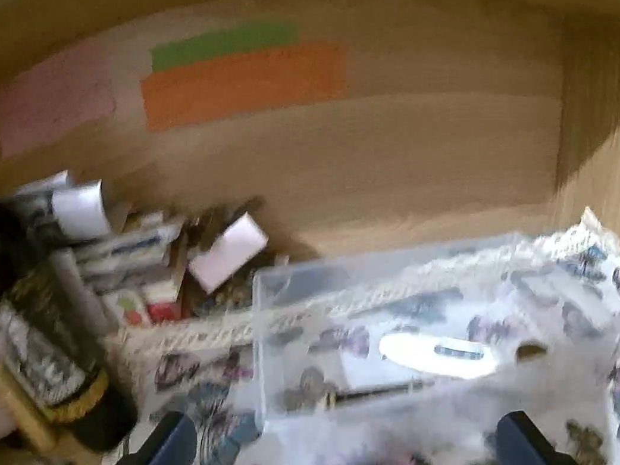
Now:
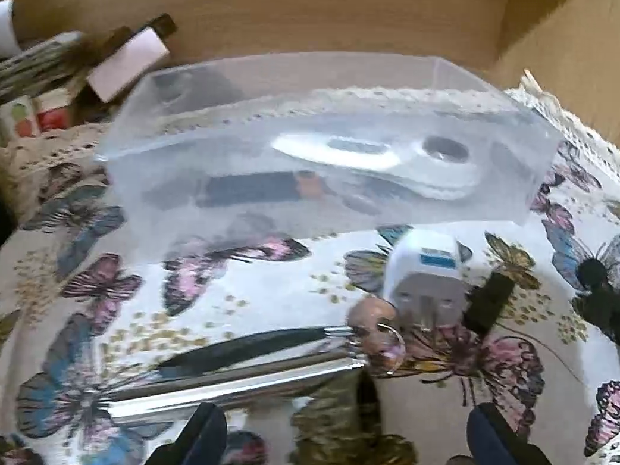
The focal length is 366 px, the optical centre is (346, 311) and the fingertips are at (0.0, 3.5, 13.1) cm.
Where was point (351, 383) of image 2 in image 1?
out of view
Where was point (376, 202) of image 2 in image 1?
[479, 408]
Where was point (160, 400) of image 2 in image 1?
out of view
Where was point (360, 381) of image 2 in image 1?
out of view
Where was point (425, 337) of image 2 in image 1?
out of view
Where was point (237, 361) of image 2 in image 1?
out of view
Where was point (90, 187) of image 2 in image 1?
[214, 385]
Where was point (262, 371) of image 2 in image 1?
out of view
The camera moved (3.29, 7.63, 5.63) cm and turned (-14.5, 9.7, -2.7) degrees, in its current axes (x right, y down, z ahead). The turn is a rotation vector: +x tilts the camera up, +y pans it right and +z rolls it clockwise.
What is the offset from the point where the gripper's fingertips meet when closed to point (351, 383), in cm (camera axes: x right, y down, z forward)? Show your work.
In image 1: out of view, so can't triangulate
Estimated depth ≈ 13.6 cm
Right of the camera = (x - centre x) · depth / focal length = (351 - 346) · 13.6 / 366 = 0.2 cm
Down from the camera = (y - centre y) · depth / focal length = (383 - 311) · 13.6 / 366 = 2.7 cm
From the fingertips = (right, down, depth) - fingertips = (0.2, 2.7, 13.6) - (0.0, 3.5, 13.1) = (0.2, -0.8, 0.5) cm
Between the fingers? maybe
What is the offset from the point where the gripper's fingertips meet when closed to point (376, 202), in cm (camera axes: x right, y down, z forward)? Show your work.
In image 1: (479, 408)
Lens distortion: too large to triangulate
Estimated depth ≈ 19.3 cm
Right of the camera ≈ 1.6 cm
Down from the camera ≈ -5.9 cm
From the fingertips = (right, down, depth) - fingertips = (1.6, -5.9, 19.3) - (0.0, 3.5, 13.1) = (1.6, -9.4, 6.2) cm
Between the fingers? no
